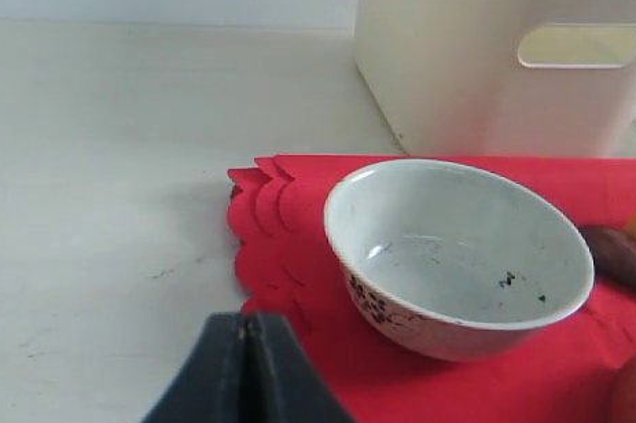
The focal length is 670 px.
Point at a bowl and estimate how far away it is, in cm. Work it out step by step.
Location: (456, 256)
Edge pixels: (349, 292), (556, 208)
Apparent size = √((556 - 349)² + (292 - 208)²) = 223 px
Actual size ≈ 11.3 cm
Depth = focal length × actual size / apparent size = 670 × 11.3 / 223 = 34.0 cm
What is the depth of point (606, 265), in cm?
37.7
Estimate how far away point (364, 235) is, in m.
0.37
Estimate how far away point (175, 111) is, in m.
0.53
